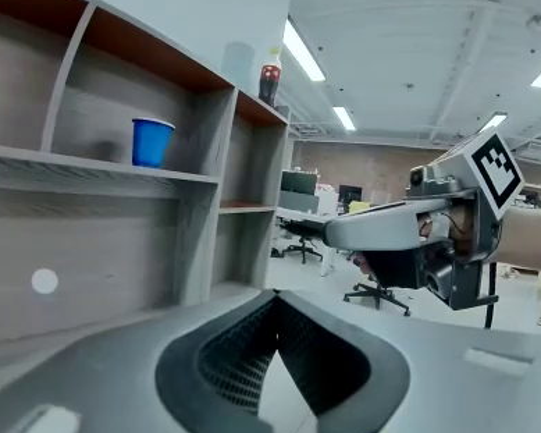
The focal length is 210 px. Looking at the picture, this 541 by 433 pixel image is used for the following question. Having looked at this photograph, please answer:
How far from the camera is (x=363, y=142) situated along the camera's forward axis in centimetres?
425.7

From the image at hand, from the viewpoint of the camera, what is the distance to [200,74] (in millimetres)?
354

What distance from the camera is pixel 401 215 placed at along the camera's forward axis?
0.148 meters

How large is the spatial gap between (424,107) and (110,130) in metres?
4.406

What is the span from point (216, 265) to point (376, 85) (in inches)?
138.45

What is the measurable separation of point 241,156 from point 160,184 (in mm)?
292

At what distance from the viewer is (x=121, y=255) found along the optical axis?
401 mm

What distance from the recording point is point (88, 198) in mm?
319

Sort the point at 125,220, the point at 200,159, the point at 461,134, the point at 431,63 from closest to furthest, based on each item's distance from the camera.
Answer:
the point at 125,220, the point at 200,159, the point at 431,63, the point at 461,134

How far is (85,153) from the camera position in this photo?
0.977 ft

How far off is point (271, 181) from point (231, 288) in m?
0.368

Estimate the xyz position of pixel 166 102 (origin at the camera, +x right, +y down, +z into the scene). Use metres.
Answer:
(-0.237, -0.250, 0.401)

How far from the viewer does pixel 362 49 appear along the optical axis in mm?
1974

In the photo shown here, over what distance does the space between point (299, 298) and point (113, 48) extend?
46.3cm

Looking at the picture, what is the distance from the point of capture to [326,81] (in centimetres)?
293.5

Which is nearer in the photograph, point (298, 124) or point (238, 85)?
point (238, 85)

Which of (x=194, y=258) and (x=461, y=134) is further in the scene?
(x=461, y=134)

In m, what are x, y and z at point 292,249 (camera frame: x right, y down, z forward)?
(0.349, 0.533, 3.317)

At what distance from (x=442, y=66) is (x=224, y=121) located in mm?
3147

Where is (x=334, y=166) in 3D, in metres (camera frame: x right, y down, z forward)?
(1.487, -1.147, 4.636)

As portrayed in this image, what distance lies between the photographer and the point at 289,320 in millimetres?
100

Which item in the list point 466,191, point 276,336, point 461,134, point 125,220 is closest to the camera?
point 276,336

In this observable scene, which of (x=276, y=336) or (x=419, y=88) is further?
(x=419, y=88)
